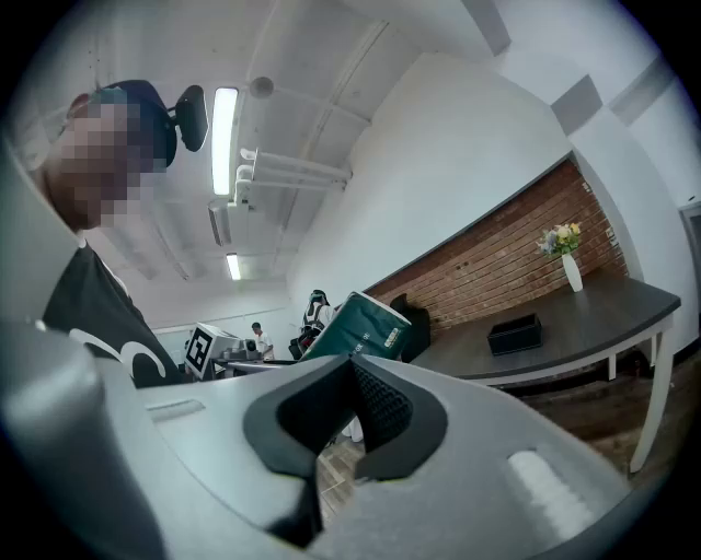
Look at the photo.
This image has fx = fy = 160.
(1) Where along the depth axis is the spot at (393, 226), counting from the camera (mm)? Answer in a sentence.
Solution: The spot at (393, 226) has a depth from the camera of 1486 mm.
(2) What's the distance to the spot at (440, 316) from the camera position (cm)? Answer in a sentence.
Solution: The spot at (440, 316) is at a depth of 135.1 cm.
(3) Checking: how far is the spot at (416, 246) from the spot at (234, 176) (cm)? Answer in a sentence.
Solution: The distance separating the spot at (416, 246) and the spot at (234, 176) is roughly 199.4 cm.
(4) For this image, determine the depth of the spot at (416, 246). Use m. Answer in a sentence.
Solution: The spot at (416, 246) has a depth from the camera of 1.329 m.
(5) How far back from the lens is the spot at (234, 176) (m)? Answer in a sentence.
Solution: The spot at (234, 176) appears at a camera distance of 1.399 m.
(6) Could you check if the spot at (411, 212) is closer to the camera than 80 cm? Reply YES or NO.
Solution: NO
